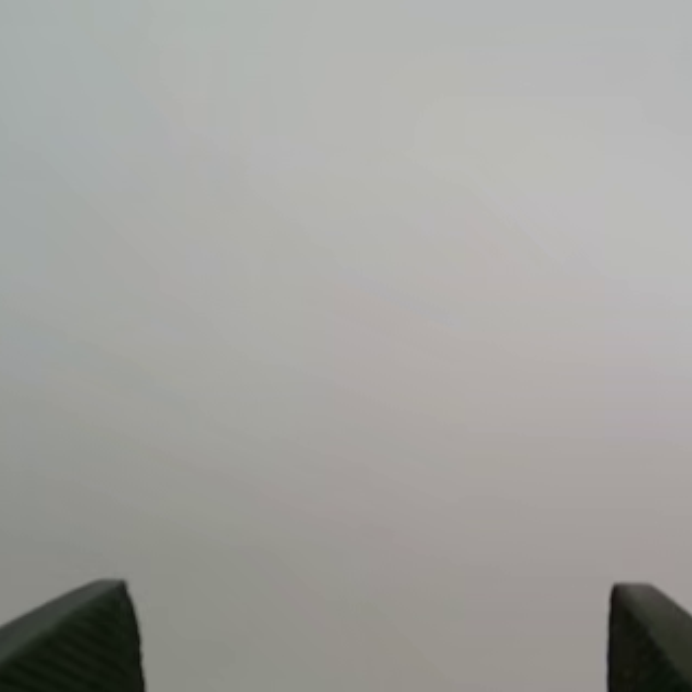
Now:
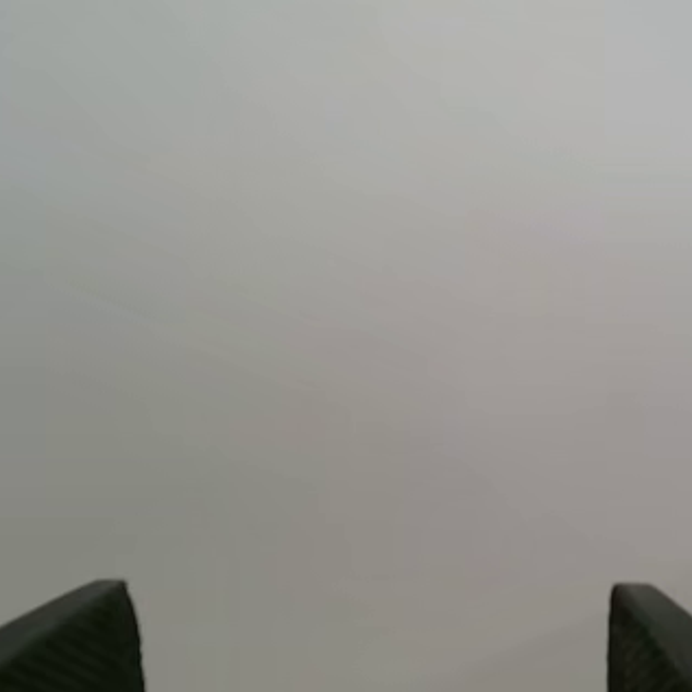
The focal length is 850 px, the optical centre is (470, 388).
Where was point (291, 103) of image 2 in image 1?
[266, 325]
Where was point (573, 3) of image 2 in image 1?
[499, 247]
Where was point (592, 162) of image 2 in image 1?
[517, 372]
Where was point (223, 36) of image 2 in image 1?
[211, 271]
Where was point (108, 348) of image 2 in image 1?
[97, 530]
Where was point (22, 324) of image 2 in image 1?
[22, 509]
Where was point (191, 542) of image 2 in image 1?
out of view
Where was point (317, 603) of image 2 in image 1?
out of view
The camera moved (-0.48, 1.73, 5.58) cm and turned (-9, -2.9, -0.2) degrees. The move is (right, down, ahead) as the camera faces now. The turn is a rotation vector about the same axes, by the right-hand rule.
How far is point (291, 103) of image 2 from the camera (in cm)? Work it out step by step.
Same point in image 1: (266, 325)
Lens distortion: small
Without the rotation = (266, 325) rotated by (9, 2.9, 0.2) degrees = (307, 189)
Disparity in y = 189 - 103 = 86 px
Pixels from centre = 189 - 388 = -199 px
Depth = (focal length × move down - pixels from centre × move ahead) / disparity = (850 × 1.73 - (-199) × 5.58) / 86 = (1470.5 - (-1110.42)) / 86 = 2580.92 / 86 = 30.0 cm
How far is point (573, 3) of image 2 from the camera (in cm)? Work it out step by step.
Same point in image 1: (499, 247)
Lens distortion: small
Without the rotation = (499, 247) rotated by (9, 2.9, 0.2) degrees = (545, 104)
Disparity in y = 104 - 3 = 101 px
Pixels from centre = 104 - 388 = -284 px
Depth = (focal length × move down - pixels from centre × move ahead) / disparity = (850 × 1.73 - (-284) × 5.58) / 101 = (1470.5 - (-1584.72)) / 101 = 3055.22 / 101 = 30.2 cm
